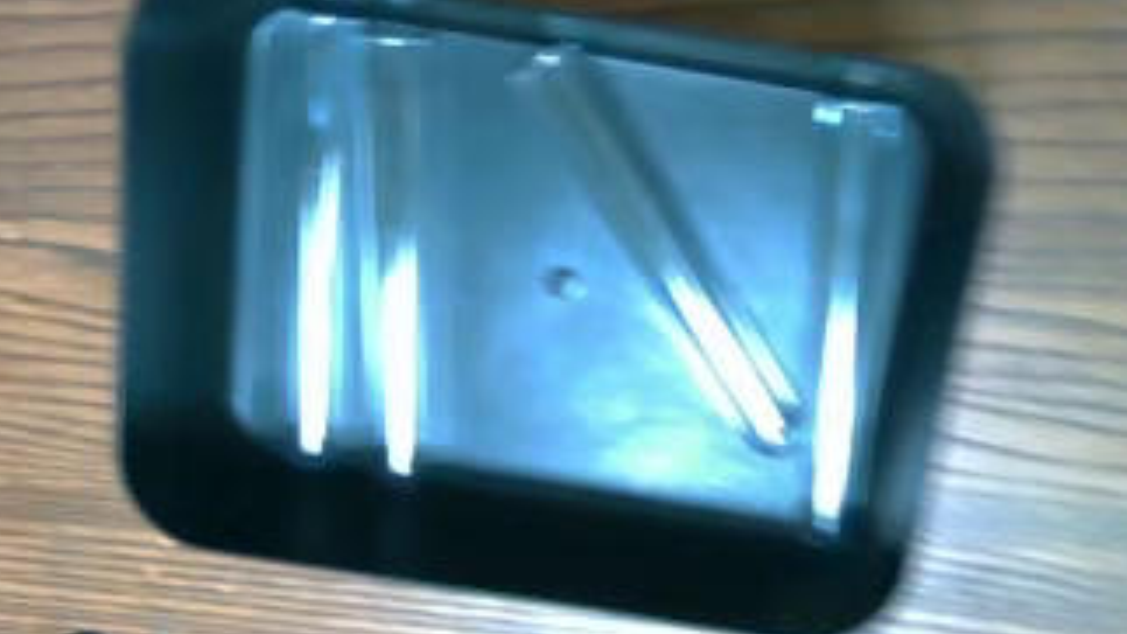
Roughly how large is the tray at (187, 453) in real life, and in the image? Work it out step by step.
Physical span ≈ 19.2 cm
Edge pixels: (123, 237), (946, 370)
Apparent span = √((946 - 123)² + (370 - 237)²) = 834 px
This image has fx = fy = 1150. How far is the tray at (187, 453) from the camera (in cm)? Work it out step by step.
Depth = focal length · physical span / apparent span = 1150 · 19.2 / 834 = 26.5 cm
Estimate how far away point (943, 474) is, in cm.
29.8
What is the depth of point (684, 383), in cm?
29.1
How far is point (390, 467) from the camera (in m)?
0.299
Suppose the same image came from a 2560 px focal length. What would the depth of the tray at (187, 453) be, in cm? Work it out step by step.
Depth = focal length · physical span / apparent span = 2560 · 19.2 / 834 = 58.9 cm
